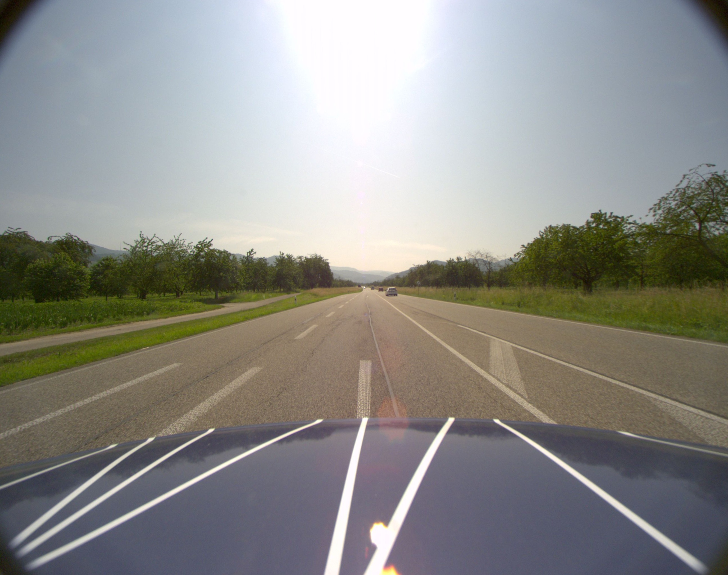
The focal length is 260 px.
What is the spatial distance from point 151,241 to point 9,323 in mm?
24332

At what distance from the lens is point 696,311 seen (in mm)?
8910

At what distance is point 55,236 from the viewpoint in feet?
128

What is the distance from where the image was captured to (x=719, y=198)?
56.1 ft

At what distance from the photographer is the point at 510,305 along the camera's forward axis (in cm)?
1789

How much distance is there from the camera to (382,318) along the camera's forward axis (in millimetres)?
13839

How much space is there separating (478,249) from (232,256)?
53.1 meters

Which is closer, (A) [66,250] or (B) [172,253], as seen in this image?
(B) [172,253]

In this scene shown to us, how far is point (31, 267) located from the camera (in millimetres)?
33756

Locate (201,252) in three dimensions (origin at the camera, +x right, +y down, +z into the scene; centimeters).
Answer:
(-2093, -483, 3266)

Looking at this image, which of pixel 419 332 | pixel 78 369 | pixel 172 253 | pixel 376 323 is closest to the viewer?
pixel 78 369

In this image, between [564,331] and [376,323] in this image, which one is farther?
[376,323]

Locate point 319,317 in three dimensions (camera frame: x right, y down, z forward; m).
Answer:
(-2.63, 1.55, 14.75)

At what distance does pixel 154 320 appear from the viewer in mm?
17083

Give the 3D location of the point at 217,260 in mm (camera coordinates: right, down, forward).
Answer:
(-20036, -4048, 34556)

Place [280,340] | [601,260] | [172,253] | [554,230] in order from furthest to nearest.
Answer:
[172,253] > [554,230] > [601,260] > [280,340]

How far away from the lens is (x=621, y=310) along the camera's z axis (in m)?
11.2

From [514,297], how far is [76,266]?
4892cm

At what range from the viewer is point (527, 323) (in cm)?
1043

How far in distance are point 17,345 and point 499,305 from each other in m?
25.6

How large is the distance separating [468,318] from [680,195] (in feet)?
59.5

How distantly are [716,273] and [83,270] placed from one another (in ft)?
225

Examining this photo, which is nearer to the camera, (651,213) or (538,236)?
(651,213)
